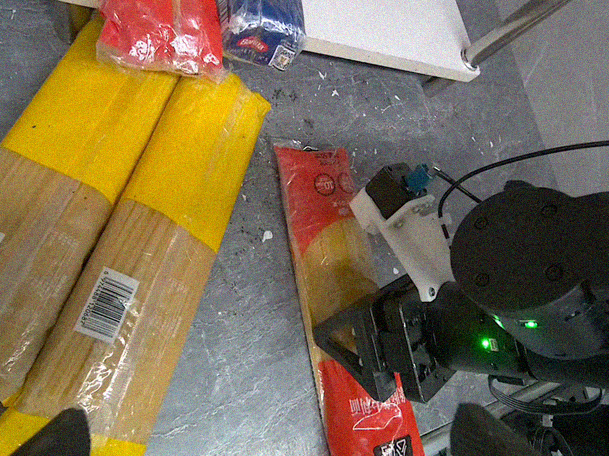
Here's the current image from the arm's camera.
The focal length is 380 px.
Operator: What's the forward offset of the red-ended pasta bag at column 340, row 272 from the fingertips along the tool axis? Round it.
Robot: approximately 8 inches
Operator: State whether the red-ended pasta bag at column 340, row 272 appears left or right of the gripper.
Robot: right
